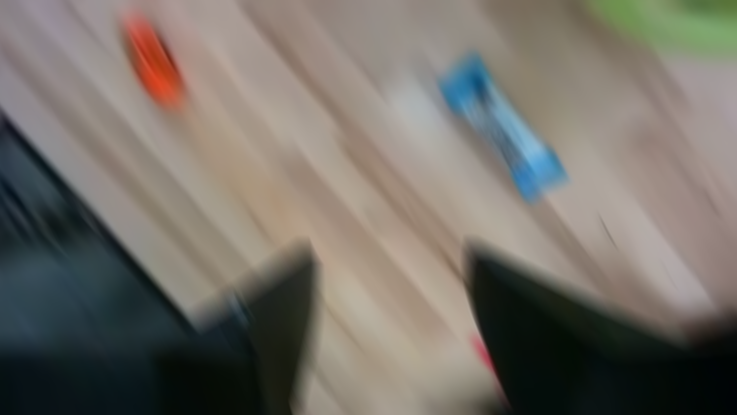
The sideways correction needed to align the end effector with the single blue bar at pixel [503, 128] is 8.3 cm to the right.
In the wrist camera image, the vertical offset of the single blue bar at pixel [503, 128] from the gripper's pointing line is 1.6 cm up.
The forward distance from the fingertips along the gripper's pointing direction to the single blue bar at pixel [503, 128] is 16.2 cm.
